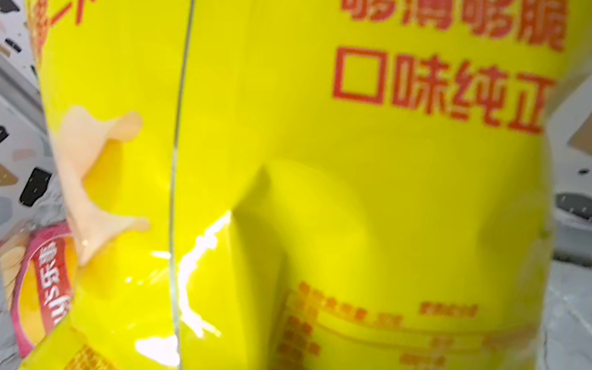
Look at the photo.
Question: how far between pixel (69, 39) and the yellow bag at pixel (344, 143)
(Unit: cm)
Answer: 5.5 cm

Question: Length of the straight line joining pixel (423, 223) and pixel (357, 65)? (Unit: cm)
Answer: 2.2 cm

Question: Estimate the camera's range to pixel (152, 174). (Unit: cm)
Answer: 7.9 cm

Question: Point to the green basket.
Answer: No green basket in view

